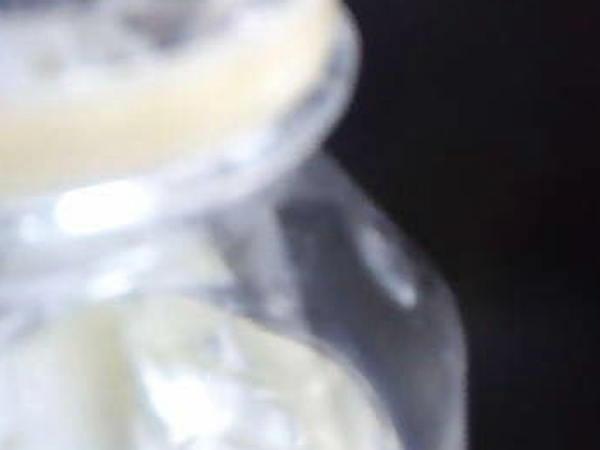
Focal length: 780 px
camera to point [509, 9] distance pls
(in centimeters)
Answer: The depth is 20.0 cm.
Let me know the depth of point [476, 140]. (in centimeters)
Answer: 20.8 cm from the camera.
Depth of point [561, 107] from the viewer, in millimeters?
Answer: The depth is 199 mm.
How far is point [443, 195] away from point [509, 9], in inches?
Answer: approx 1.9 in
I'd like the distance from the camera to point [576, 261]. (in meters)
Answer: The camera is 0.203 m from point [576, 261].
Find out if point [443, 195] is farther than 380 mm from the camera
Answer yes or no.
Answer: No
